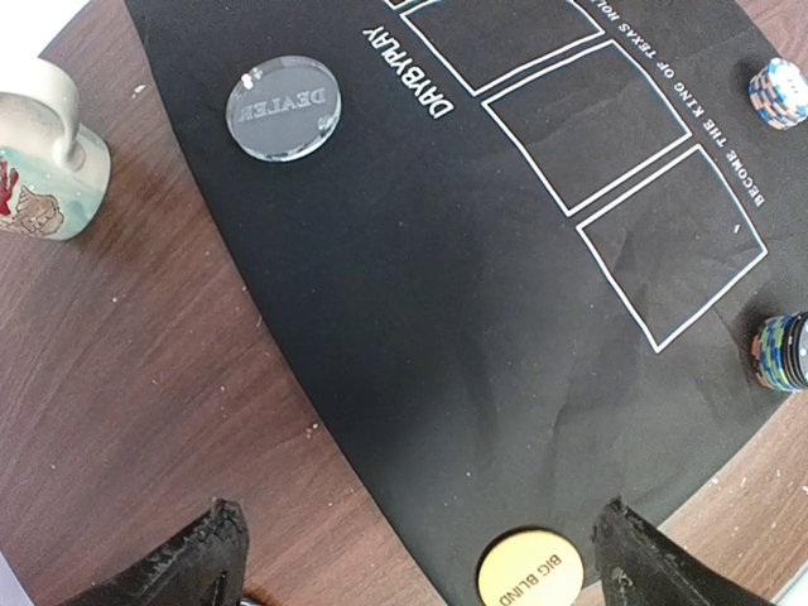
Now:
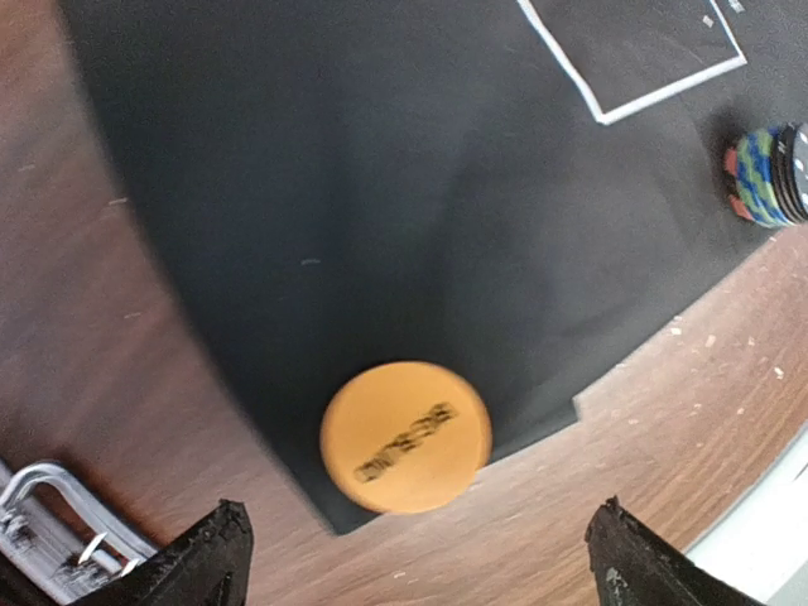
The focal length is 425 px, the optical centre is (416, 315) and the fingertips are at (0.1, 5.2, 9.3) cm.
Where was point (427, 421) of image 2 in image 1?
[545, 566]
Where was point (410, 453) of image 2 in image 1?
[535, 586]
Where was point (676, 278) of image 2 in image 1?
[712, 449]
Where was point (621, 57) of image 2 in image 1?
[671, 290]
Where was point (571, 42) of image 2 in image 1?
[634, 289]
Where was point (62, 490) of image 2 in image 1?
out of view
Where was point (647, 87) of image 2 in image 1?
[689, 311]
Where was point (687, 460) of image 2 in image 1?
[731, 568]
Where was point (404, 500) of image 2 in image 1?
out of view
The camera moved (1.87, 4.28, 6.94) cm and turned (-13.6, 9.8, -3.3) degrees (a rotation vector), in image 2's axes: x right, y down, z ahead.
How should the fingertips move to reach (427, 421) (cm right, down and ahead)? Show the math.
Same point in image 1: (545, 566)
Lens distortion: too large to triangulate
Estimated depth ≈ 12.8 cm
Right of the camera = (x - centre x) * depth / focal length = (427 - 416) * 12.8 / 425 = 0.3 cm
Down from the camera = (y - centre y) * depth / focal length = (421 - 315) * 12.8 / 425 = 3.2 cm
Offset = (right, down, depth) - fingertips = (0.3, 3.2, 12.8) - (0.1, 5.2, 9.3) = (0.2, -2.0, 3.5) cm
Would the fingertips close on that exact spot? no
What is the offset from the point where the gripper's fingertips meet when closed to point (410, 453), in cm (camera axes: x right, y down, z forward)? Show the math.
Same point in image 1: (535, 586)
Lens distortion: too large to triangulate
Estimated depth ≈ 12.8 cm
Right of the camera = (x - centre x) * depth / focal length = (410 - 416) * 12.8 / 425 = -0.2 cm
Down from the camera = (y - centre y) * depth / focal length = (453 - 315) * 12.8 / 425 = 4.2 cm
Offset = (right, down, depth) - fingertips = (-0.2, 4.2, 12.8) - (0.1, 5.2, 9.3) = (-0.3, -1.0, 3.5) cm
Would the fingertips close on that exact spot? no
